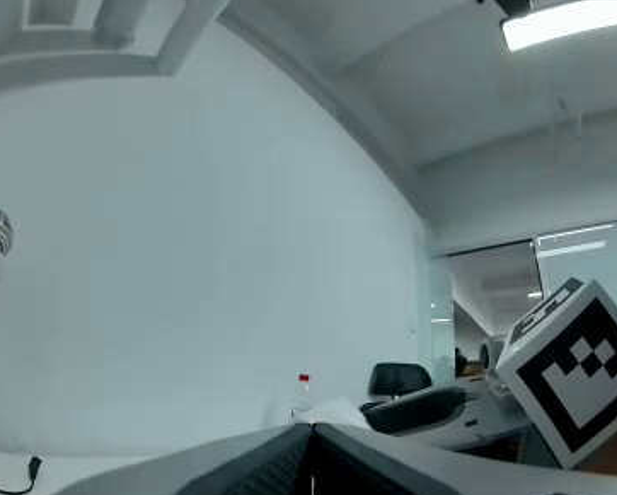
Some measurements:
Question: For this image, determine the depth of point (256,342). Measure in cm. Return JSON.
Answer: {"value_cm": 75.6}

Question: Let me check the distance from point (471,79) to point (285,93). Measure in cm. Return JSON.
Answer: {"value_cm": 196.3}

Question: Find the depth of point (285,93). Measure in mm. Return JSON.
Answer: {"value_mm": 1250}

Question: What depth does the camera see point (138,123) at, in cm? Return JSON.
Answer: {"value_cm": 66.6}

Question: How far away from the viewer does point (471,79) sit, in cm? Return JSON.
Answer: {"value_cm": 203.6}

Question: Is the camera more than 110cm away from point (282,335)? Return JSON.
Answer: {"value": false}

